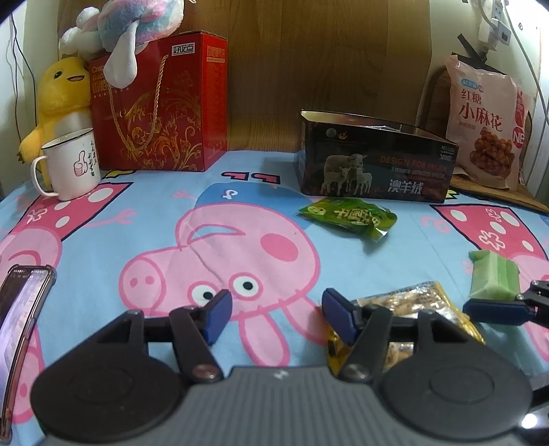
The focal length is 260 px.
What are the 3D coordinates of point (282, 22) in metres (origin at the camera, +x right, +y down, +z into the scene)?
(0.002, -0.349, 0.310)

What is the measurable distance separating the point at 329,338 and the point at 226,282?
0.264 feet

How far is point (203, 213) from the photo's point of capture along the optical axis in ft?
0.806

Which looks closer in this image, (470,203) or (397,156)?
(397,156)

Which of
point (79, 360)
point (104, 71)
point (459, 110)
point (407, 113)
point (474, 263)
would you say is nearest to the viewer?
point (79, 360)

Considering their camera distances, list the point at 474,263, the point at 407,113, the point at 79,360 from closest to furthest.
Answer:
the point at 79,360 → the point at 474,263 → the point at 407,113

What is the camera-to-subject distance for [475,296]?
0.156 meters

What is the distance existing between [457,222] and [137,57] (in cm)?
47.4

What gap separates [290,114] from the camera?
1.371ft

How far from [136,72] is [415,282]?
1.256 ft

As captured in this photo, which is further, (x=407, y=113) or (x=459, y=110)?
(x=407, y=113)

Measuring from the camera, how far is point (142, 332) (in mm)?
77

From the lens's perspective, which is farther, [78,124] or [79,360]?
[78,124]

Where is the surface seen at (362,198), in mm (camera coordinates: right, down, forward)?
(97, -44, 291)

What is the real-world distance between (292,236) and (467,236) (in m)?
0.204

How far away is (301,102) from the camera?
0.404 m

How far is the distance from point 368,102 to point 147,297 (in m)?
0.450

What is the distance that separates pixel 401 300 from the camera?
14.4 centimetres

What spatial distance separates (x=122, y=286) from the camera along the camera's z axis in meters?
0.164

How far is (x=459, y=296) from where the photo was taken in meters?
0.168

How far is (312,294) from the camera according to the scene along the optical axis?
172 mm

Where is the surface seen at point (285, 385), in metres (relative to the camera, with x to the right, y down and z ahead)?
(0.001, 0.036, 0.054)

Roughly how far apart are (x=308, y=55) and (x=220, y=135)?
0.202m
